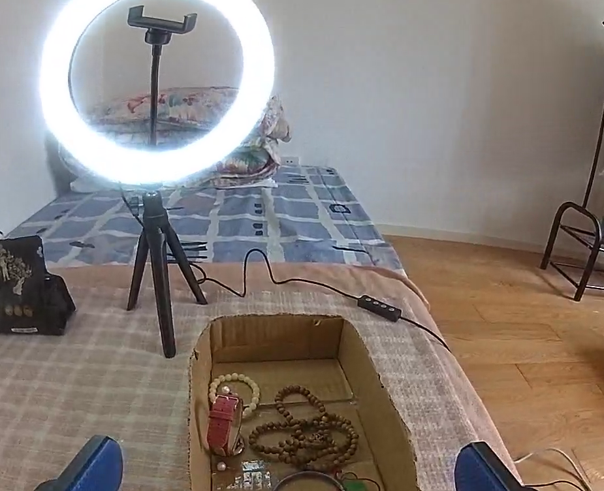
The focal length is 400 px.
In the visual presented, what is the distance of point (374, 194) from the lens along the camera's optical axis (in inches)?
73.15

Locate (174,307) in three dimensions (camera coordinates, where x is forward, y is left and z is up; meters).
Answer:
(0.578, 0.192, -0.090)

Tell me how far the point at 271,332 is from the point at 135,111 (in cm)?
98.4

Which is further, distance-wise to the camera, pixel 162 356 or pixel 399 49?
pixel 399 49

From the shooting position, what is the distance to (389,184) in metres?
1.845

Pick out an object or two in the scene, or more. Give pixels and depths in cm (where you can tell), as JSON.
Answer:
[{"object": "brown bead necklace", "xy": [305, 435]}, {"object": "shallow cardboard box", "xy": [379, 393], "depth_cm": 36.2}, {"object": "black tripod", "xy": [157, 273], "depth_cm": 48.2}, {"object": "cream bead bracelet", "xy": [235, 388]}, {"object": "green pendant", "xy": [356, 487], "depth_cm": 30.2}, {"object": "black printed bag", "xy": [2, 290], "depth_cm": 45.9}]

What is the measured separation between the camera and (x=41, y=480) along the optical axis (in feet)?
0.879

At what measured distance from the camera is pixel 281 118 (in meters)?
1.264

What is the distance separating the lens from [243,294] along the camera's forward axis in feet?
2.058

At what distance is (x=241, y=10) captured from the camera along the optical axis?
37.2 centimetres

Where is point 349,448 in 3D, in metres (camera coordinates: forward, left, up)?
(0.343, -0.047, -0.189)

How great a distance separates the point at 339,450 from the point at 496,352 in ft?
3.099

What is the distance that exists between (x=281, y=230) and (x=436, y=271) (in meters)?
0.880

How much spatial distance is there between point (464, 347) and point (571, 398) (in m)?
0.371

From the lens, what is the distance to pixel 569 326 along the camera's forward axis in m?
1.286

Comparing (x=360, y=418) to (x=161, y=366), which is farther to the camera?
(x=161, y=366)

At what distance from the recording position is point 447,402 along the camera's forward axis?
0.420 m

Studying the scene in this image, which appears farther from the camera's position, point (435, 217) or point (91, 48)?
point (435, 217)
